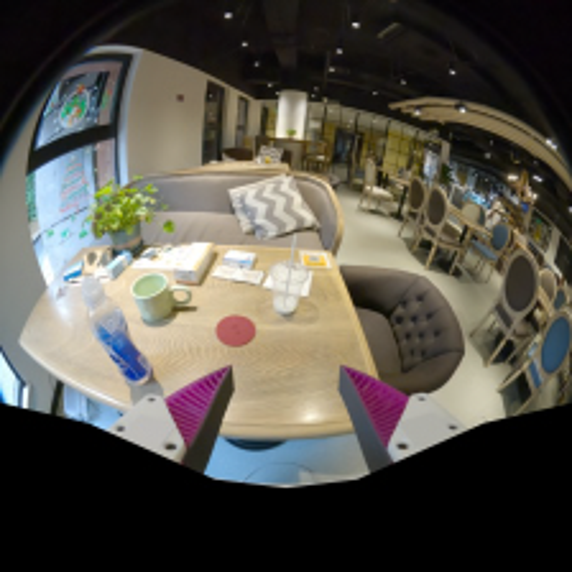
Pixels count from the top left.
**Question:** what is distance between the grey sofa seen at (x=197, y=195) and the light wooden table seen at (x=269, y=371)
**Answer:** Roughly 152 centimeters

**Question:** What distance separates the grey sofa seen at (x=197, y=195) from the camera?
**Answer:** Roughly 150 centimeters

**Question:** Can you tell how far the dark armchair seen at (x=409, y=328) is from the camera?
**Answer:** Roughly 80 centimeters

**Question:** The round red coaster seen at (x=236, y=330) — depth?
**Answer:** Roughly 48 centimeters

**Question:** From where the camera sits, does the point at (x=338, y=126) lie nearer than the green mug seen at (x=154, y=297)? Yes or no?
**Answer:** No

